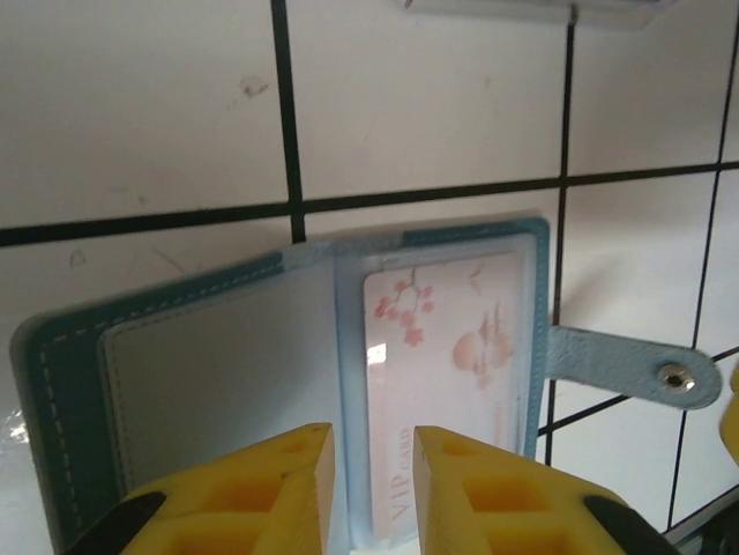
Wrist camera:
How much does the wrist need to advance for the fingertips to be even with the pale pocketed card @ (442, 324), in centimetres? Approx. 4.9 centimetres.
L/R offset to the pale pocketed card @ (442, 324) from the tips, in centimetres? Roughly 2.1 centimetres right.
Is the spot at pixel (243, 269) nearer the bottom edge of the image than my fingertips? No.
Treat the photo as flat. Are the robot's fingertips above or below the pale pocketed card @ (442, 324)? The robot's fingertips appear below the pale pocketed card @ (442, 324) in the photo.
